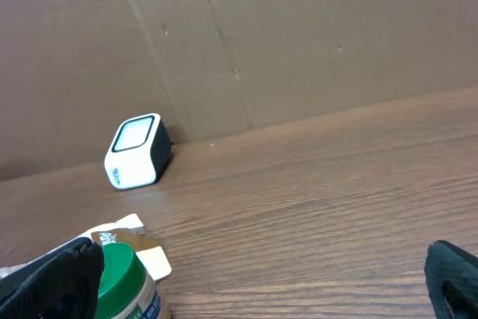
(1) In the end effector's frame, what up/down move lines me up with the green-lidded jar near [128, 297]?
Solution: Go 14.9 cm down.
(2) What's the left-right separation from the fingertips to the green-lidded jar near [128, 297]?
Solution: From here, 11.1 cm to the left.
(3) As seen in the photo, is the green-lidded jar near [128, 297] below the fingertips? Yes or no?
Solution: Yes.
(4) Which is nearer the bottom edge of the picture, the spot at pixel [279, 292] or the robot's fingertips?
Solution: The spot at pixel [279, 292] is nearer the bottom of the picture than the robot's fingertips.
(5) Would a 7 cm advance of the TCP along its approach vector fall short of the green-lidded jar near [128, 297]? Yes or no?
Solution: yes
